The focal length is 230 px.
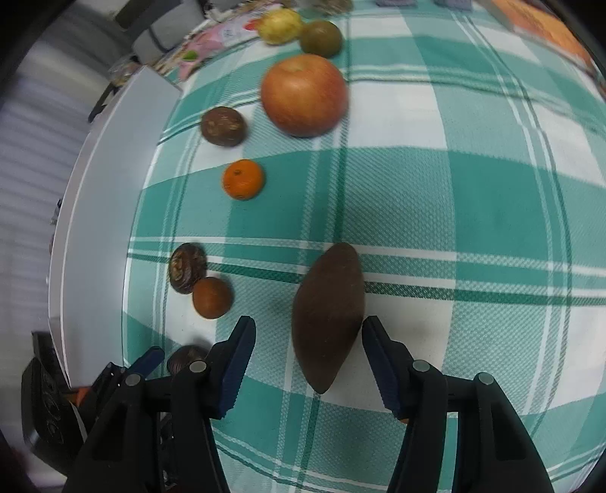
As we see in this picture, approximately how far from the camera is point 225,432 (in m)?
0.159

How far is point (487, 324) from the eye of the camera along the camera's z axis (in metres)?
0.104

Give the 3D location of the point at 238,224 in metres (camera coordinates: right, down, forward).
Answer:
(-0.055, -0.029, 0.181)

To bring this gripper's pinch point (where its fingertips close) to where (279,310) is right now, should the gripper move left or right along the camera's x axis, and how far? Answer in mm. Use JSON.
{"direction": "left", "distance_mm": 20}

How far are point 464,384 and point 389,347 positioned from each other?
0.036 m

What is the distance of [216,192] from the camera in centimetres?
19.8

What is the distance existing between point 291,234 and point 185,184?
5.96 inches

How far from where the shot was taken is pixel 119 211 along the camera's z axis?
0.242 metres

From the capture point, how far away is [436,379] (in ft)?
0.212

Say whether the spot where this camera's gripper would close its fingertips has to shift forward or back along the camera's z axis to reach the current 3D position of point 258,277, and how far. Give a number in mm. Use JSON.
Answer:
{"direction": "forward", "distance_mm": 37}

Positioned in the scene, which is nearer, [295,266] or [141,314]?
[295,266]

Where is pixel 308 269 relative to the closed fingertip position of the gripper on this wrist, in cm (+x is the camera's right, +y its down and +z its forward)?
(0.0, -3.1, 2.3)

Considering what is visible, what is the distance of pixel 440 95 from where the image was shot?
0.130m

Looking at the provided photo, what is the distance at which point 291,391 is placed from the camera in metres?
0.144

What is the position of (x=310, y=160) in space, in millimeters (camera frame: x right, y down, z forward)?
(3, -75, 164)

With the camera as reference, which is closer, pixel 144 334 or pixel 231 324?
pixel 231 324

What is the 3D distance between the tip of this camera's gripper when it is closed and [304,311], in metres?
0.021

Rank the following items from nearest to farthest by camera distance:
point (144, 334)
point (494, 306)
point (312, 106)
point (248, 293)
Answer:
point (494, 306)
point (312, 106)
point (248, 293)
point (144, 334)

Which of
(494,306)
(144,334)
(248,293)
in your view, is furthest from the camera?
(144,334)

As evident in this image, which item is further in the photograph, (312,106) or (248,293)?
(248,293)

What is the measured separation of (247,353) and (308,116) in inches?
5.64

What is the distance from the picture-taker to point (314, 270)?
0.119 metres

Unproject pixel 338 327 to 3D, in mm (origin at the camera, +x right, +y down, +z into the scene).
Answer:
(15, 33, 110)

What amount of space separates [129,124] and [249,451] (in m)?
0.425

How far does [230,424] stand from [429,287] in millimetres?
190

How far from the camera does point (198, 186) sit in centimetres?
21.1

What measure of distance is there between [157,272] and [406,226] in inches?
9.59
